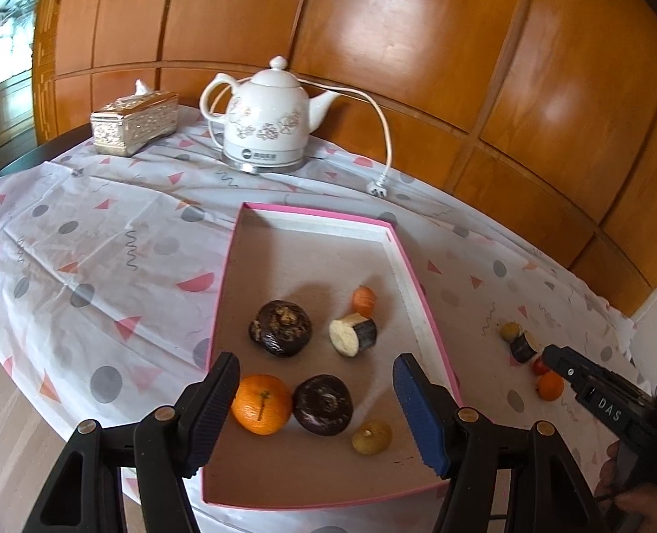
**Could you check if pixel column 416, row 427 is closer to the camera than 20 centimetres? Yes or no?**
Yes

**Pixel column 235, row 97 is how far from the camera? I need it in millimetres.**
390

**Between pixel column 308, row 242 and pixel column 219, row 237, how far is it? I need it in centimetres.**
10.3

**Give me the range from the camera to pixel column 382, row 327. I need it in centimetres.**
26.7

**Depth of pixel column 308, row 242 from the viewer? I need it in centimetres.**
33.2

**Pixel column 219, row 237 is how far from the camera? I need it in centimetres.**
30.8

